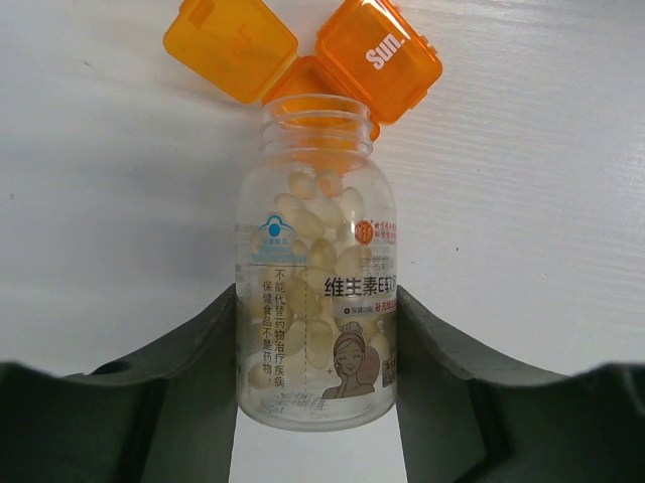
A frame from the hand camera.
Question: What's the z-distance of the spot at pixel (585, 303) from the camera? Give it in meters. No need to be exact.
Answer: 0.20 m or so.

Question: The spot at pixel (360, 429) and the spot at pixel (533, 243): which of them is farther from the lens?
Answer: That's the spot at pixel (360, 429).

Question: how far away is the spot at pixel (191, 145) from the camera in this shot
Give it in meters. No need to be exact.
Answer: Somewhere near 0.17 m.

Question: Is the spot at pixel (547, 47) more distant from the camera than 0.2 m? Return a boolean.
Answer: false

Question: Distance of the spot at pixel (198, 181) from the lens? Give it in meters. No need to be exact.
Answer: 0.18 m, roughly.

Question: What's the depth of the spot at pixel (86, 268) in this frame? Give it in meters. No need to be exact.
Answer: That's 0.20 m.

